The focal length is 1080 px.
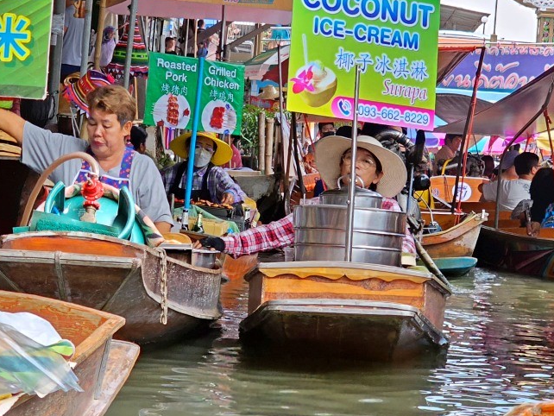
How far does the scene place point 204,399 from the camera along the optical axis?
5.39 meters

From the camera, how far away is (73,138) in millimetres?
6299

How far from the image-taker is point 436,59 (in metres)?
7.70

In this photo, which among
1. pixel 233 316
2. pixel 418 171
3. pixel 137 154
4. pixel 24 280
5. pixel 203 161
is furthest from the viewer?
pixel 418 171

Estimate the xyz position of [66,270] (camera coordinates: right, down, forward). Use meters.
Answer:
(-1.04, 0.31, 5.25)

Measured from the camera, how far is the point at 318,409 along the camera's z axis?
5.37m

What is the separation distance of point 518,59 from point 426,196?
7.41 m

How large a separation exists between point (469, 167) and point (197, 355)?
19115mm

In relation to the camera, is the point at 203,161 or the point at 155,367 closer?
the point at 155,367

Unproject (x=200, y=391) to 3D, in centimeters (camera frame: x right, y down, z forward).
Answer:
(-39, 94, 556)

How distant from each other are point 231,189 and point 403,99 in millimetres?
2625

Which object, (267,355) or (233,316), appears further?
(233,316)

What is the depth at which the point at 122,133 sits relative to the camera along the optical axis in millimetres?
6101

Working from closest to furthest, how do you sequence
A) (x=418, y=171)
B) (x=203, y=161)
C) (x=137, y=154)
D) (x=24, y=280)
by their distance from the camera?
(x=24, y=280) < (x=137, y=154) < (x=203, y=161) < (x=418, y=171)

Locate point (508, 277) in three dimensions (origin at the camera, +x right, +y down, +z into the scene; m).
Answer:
(2.78, 0.83, 13.15)

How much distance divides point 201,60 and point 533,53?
14.5 meters

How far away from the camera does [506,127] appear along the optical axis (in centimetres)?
1689

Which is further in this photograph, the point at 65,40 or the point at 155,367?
the point at 65,40

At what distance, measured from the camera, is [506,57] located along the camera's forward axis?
73.3ft

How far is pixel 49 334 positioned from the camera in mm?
3707

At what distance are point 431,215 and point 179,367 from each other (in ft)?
25.7

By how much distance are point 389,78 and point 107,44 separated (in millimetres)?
5207

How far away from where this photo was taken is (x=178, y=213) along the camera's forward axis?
319 inches
